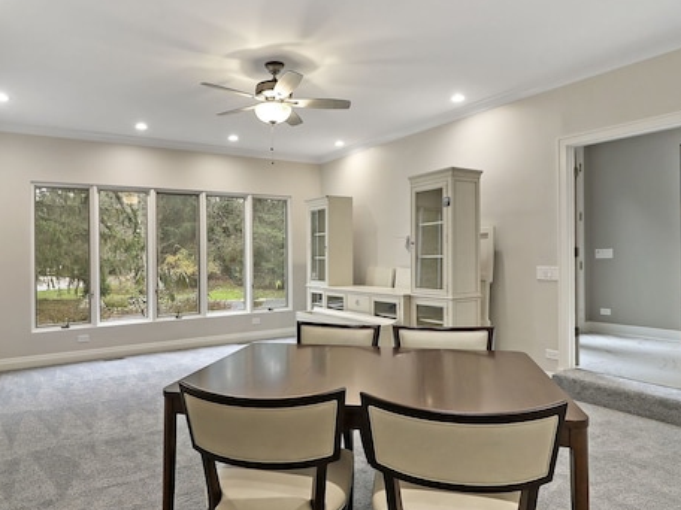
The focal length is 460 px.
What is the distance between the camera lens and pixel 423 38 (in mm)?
3515

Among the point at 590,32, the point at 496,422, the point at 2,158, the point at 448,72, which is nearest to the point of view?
the point at 496,422

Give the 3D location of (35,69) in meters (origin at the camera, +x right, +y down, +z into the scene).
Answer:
(-2.60, -1.58, 3.78)

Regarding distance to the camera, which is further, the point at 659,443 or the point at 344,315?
the point at 344,315

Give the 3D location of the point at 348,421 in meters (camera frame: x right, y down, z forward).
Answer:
(0.03, 0.60, 1.66)

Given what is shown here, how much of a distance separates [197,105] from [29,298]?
3.08 meters

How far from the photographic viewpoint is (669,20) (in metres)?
3.45

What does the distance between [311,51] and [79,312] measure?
173 inches

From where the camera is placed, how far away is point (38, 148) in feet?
17.5

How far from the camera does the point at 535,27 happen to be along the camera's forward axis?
135 inches

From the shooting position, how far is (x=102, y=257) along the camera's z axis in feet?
19.1

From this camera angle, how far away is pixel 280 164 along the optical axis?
729 centimetres

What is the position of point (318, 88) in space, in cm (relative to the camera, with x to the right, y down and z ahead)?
(-22, -161, 449)

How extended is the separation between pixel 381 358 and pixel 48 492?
1.99m

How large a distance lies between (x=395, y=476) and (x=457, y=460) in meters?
0.20

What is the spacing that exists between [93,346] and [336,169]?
4.29 m

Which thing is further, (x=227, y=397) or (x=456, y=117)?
(x=456, y=117)

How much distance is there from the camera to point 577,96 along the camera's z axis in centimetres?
435

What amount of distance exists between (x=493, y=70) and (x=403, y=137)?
77.2 inches

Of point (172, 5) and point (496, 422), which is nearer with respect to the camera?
point (496, 422)

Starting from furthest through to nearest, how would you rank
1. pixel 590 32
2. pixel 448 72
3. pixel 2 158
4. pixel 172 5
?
pixel 2 158 > pixel 448 72 > pixel 590 32 > pixel 172 5

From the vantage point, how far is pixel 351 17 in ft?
10.4

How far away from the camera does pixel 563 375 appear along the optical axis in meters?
4.30
